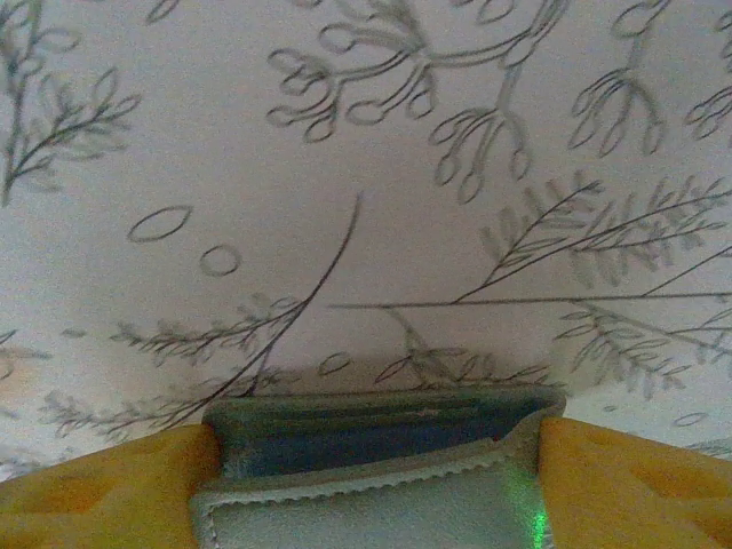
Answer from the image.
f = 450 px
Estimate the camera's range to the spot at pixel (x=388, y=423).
9.3cm
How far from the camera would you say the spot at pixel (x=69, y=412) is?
8.7cm
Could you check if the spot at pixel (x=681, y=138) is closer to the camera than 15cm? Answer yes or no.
yes
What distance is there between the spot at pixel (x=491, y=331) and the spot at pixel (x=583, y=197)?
3.1cm
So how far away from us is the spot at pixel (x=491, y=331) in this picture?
9.0cm
